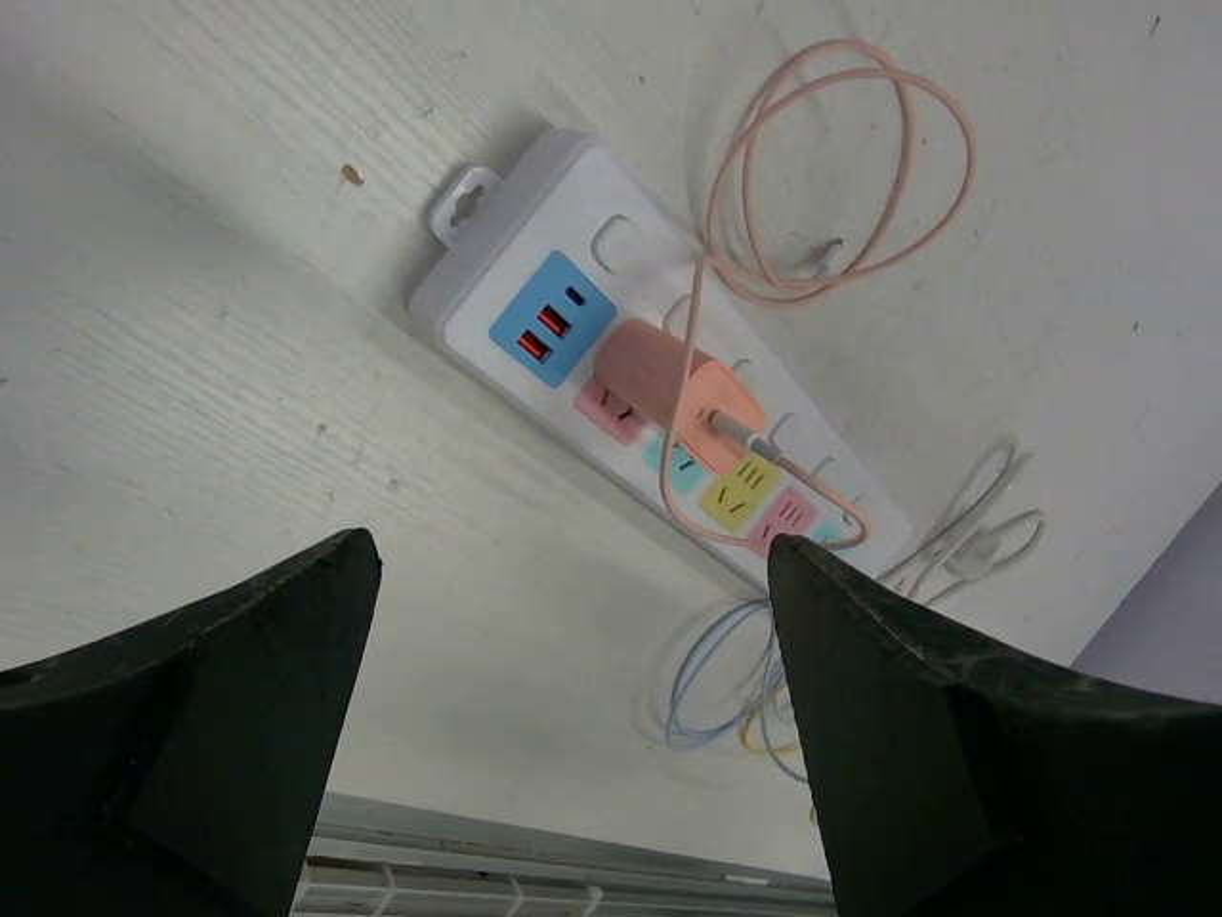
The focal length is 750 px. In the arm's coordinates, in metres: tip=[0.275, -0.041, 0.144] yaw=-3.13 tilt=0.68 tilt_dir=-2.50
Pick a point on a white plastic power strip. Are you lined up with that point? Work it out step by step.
White plastic power strip: at (562, 253)
Spot straight below the gripper: (367, 358)
Error right in the picture ≈ 0.053 m
Error up in the picture ≈ 0.033 m
Picture right, in the arm's axes = (cos(yaw), sin(yaw)) = (cos(-3.13), sin(-3.13)) = (-1.000, -0.012)
Picture up, in the arm's axes = (-sin(yaw), cos(yaw)) = (0.012, -1.000)
Move = error right · picture right + error up · picture up = 0.053 · (-1.000, -0.012) + 0.033 · (0.012, -1.000) = (-0.053, -0.034) m
Target = tip + move = (0.275, -0.041) + (-0.053, -0.034) = (0.222, -0.075) m
Distance to move = √((-0.053)² + (-0.034)²) = 0.063 m
Lined up (within 0.02 m)? 0.063 ≥ 0.02, so no
